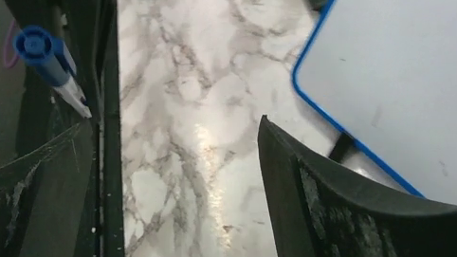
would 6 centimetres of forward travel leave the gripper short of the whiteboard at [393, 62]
yep

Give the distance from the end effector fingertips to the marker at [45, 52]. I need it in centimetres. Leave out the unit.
5.8

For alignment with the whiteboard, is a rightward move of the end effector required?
yep

